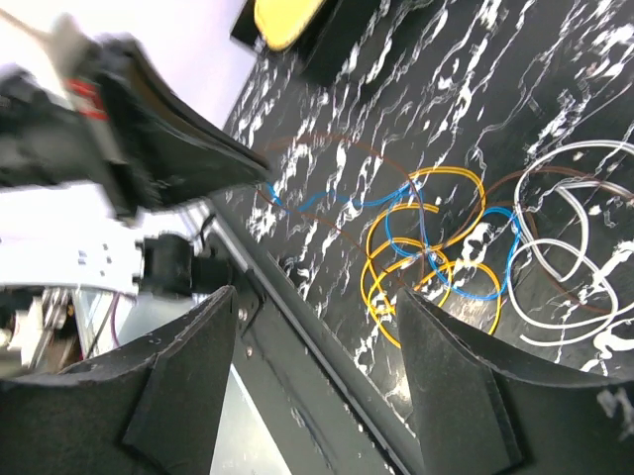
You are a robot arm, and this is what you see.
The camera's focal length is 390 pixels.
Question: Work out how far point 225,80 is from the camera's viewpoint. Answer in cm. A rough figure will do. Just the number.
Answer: 74

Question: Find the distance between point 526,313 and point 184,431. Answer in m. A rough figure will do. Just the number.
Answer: 0.31

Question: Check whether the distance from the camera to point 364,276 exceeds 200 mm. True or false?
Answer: True

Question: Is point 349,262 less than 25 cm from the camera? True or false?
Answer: False

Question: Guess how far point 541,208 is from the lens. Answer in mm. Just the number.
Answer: 331

